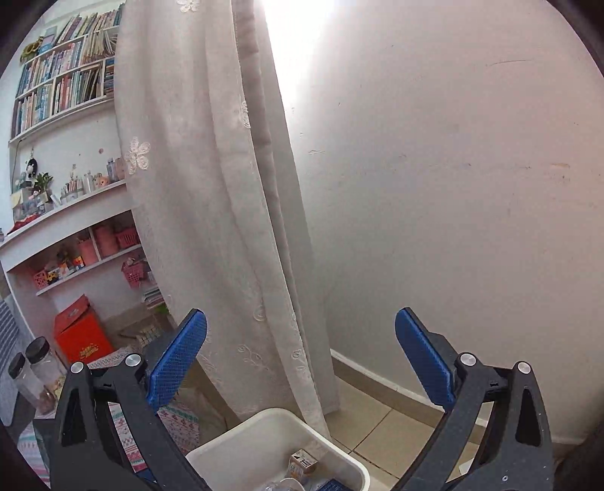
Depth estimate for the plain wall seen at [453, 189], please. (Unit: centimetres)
~26.5 centimetres
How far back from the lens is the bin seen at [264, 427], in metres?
~0.305 metres
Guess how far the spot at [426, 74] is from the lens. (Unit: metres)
~0.224 metres
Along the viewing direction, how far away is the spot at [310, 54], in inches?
~13.5 inches
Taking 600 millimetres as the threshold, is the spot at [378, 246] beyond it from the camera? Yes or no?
no
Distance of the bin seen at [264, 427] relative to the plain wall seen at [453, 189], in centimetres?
~47.5 centimetres
